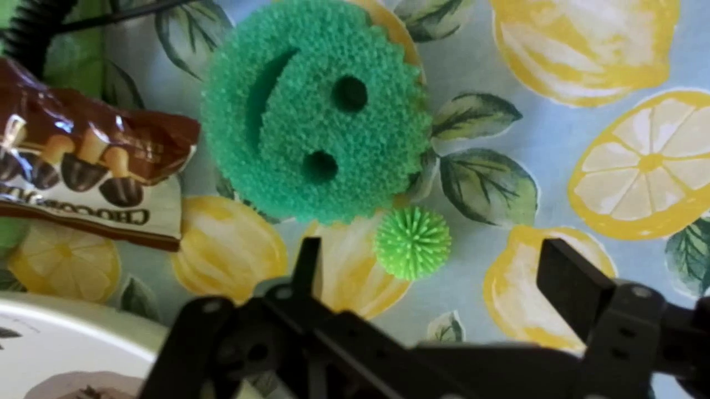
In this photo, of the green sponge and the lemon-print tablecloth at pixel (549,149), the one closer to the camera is the green sponge.
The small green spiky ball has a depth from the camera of 196 mm.
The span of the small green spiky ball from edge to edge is 37 mm.
